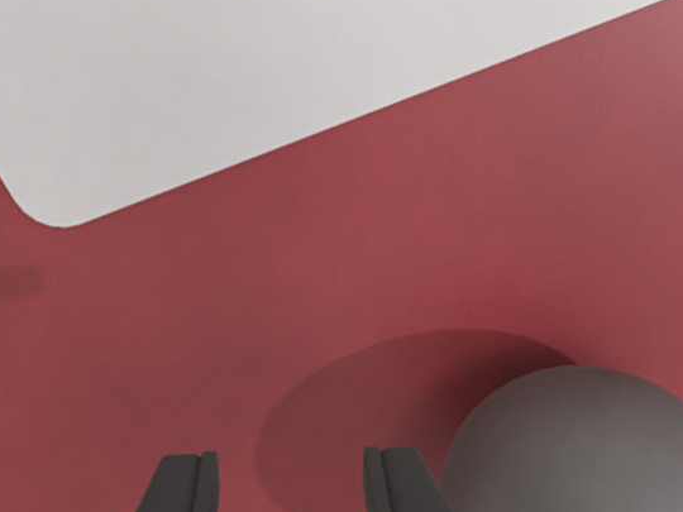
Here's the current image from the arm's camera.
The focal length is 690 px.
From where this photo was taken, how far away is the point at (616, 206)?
16.4 centimeters
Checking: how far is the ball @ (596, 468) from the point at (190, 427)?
10.1 centimeters
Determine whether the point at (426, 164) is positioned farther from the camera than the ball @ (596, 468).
yes
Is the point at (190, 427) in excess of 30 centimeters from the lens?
no
